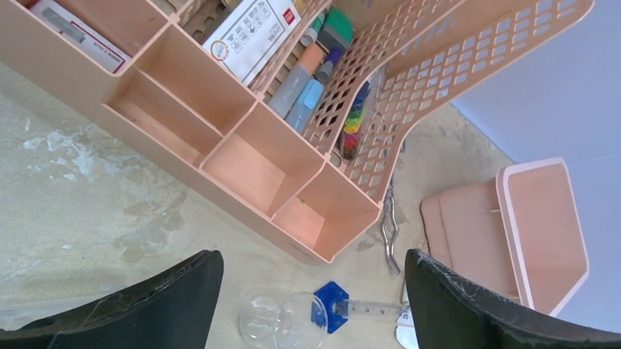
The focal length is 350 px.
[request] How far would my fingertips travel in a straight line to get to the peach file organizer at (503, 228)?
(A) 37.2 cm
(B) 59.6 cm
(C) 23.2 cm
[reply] A
